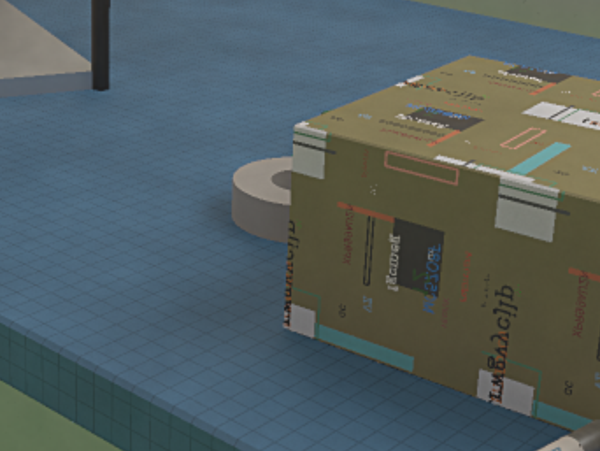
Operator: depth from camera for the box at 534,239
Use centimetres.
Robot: 42.2 cm
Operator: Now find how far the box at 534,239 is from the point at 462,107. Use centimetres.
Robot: 9.1 cm
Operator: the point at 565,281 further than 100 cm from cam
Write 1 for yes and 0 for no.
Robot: 0
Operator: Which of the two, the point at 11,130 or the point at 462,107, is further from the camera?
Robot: the point at 11,130
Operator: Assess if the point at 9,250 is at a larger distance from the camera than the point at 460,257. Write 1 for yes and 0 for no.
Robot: 1
